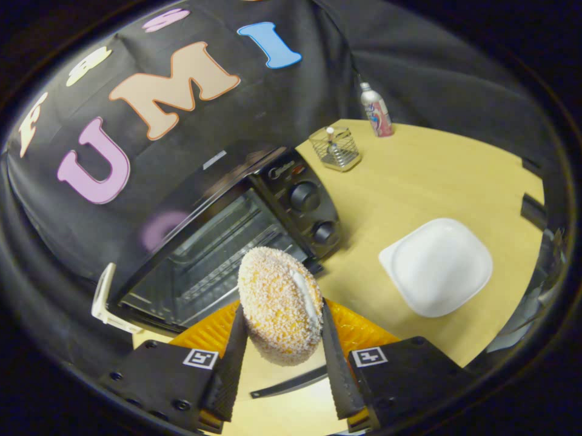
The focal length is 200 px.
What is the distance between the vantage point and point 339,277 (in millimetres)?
264

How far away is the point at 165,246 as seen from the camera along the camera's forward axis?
0.531ft

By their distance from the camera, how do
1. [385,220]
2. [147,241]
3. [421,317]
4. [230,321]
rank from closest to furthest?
[230,321] → [421,317] → [147,241] → [385,220]

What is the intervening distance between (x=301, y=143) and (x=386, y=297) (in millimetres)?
662

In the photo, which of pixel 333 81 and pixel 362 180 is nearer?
pixel 362 180

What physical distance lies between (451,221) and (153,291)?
0.47 metres

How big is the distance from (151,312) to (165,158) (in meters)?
0.53

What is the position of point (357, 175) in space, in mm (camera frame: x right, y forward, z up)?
(146, 408, 106)

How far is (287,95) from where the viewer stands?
576 mm

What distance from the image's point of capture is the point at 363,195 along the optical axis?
358mm

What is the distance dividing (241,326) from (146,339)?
19.39 inches

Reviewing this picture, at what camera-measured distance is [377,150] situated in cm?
44.5

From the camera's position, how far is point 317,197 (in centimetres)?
20.8

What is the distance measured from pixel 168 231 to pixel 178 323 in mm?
178

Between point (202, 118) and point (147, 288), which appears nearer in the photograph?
point (147, 288)

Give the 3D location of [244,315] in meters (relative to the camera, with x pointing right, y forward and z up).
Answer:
(-0.030, 0.110, -0.071)

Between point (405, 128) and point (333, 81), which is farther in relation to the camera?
point (333, 81)

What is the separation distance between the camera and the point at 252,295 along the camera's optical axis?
0.11m

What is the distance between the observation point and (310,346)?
3.62 inches

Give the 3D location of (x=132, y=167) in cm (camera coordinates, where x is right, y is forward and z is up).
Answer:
(-50.4, 46.5, 19.4)

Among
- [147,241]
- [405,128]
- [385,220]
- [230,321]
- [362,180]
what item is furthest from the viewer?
[405,128]

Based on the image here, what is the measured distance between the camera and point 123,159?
17.13 inches

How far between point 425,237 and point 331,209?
0.15 m
